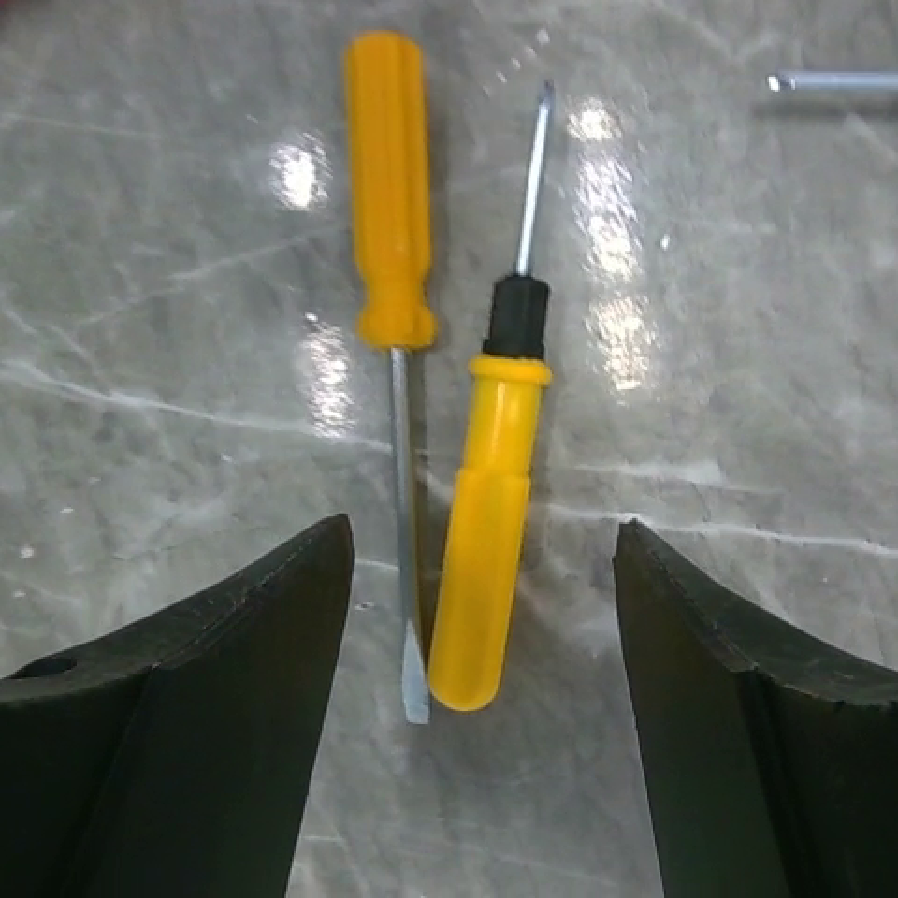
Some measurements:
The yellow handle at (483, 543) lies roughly 1.4 cm from the fingertips.
